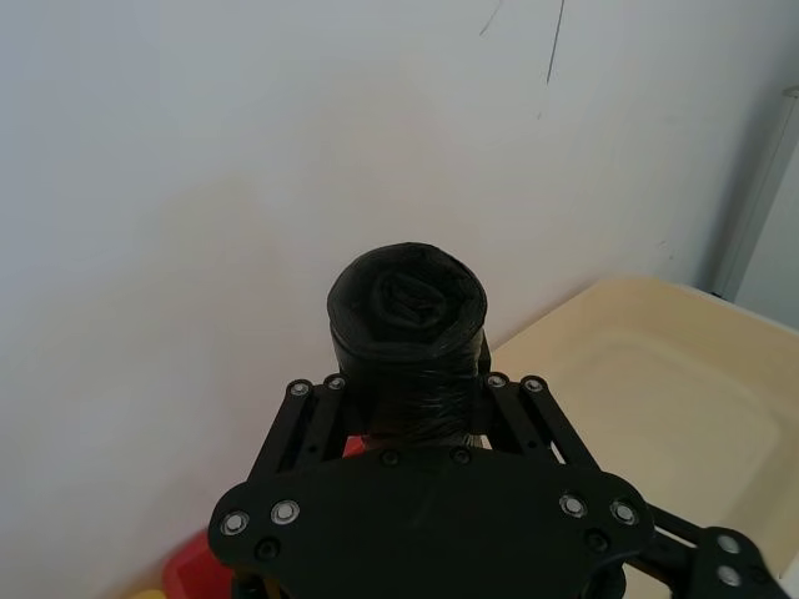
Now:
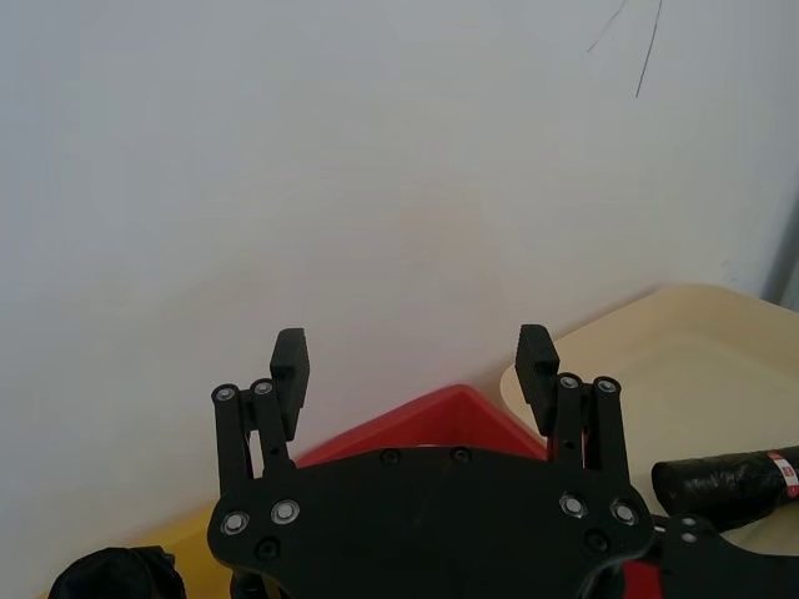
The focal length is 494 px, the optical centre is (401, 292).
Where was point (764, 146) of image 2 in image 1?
[698, 117]
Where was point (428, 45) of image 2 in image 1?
[251, 52]
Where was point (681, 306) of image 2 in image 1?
[617, 299]
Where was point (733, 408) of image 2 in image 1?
[673, 411]
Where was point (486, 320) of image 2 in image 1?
hidden
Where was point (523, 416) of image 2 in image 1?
hidden
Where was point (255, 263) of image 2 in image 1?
[56, 360]
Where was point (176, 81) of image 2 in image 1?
out of view
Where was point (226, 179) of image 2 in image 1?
out of view
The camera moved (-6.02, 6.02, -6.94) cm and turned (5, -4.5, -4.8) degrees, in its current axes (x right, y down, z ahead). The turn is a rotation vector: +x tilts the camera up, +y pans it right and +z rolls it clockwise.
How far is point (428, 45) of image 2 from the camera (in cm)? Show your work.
Match in image 1: (251, 52)
Lens distortion: small
Corrected for the turn = (251, 52) rotated by (-5, 4.5, 4.8) degrees = (315, 98)
Parallax in x = 315 - 428 = -113 px
Pixels from centre = 315 - 401 = -86 px
Depth = (focal length * move right - pixels from centre * move ahead) / parallax = (494 * (-6.02) - (-86) * (-6.94)) / (-113) = (-2973.88 - 596.84) / (-113) = -3570.72 / (-113) = 31.6 cm
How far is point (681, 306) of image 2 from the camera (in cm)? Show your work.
Match in image 1: (617, 299)
Lens distortion: small
Corrected for the turn = (617, 299) rotated by (-5, 4.5, 4.8) degrees = (663, 364)
Parallax in y = 364 - 306 = 58 px
Pixels from centre = 364 - 292 = 72 px
Depth = (focal length * move down - pixels from centre * move ahead) / parallax = (494 * 6.02 - 72 * (-6.94)) / 58 = (2973.88 - (-499.68)) / 58 = 3473.56 / 58 = 59.9 cm
